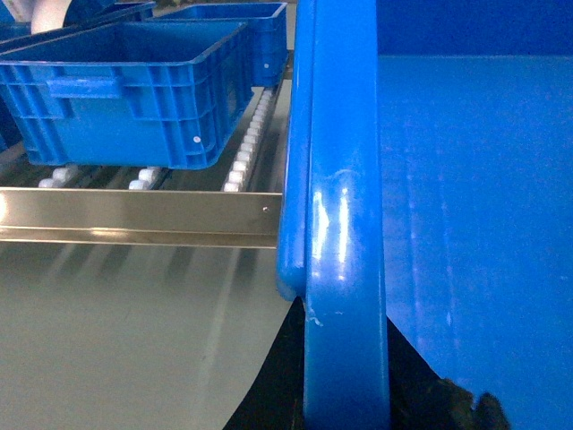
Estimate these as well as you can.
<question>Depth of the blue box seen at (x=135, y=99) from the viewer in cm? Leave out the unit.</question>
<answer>52.7</answer>
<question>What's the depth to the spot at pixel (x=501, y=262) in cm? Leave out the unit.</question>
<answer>23.1</answer>
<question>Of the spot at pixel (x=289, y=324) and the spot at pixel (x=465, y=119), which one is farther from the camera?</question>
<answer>spot at pixel (x=465, y=119)</answer>
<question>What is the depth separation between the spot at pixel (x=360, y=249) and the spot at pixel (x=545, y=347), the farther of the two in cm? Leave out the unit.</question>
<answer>14.2</answer>
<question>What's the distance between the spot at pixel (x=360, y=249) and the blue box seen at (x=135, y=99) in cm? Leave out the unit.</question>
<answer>55.0</answer>
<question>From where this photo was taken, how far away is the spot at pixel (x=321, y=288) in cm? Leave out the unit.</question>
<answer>7.0</answer>
